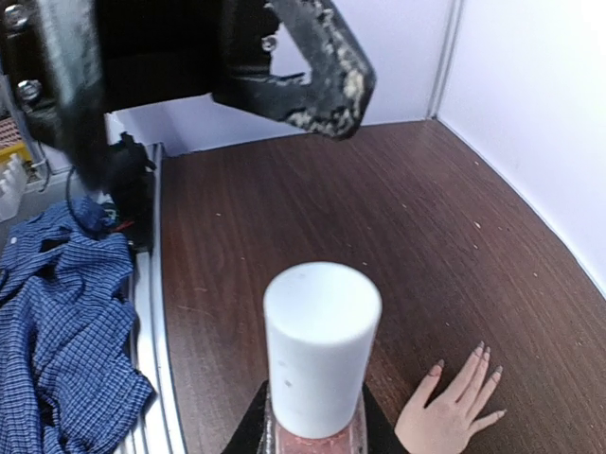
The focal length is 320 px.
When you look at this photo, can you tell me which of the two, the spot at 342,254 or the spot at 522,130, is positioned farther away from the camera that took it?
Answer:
That's the spot at 522,130.
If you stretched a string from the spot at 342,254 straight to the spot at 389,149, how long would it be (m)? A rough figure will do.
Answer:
It comes to 0.31 meters.
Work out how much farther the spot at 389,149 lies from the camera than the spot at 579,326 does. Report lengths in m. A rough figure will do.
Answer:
It's 0.29 meters deeper.
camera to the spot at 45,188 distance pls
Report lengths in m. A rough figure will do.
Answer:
0.55 meters or so.
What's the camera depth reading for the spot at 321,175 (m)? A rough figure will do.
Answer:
About 0.60 meters.
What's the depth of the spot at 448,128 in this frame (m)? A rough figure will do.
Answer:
About 0.77 meters.
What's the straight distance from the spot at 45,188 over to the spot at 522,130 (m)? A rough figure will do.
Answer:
Roughly 1.06 meters in a straight line.
